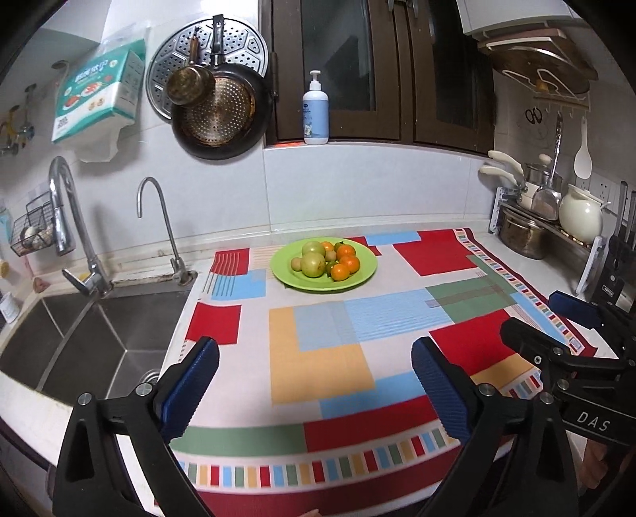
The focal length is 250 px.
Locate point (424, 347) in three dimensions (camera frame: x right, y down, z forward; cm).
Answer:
(4.9, 3.5, 9.9)

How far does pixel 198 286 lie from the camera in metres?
0.46

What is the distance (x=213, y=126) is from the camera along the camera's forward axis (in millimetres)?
409

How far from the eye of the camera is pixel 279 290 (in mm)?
456

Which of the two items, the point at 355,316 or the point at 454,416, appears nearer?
the point at 454,416

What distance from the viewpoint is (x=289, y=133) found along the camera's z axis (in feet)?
1.78

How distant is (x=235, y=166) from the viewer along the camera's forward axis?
503 mm

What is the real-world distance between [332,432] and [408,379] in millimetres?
119

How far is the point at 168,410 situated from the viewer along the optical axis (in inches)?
2.41

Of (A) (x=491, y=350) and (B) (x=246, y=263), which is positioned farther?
(B) (x=246, y=263)

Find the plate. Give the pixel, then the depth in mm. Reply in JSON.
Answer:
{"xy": [285, 274], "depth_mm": 476}

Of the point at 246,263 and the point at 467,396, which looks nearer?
the point at 467,396

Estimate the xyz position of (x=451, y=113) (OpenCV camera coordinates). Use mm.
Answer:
(422, -483, 552)

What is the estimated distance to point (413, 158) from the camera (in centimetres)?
55.1

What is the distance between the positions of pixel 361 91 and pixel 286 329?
605 millimetres

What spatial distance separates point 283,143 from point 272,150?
59 mm

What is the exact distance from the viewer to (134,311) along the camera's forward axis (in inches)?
18.76

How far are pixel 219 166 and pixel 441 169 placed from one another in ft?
1.90
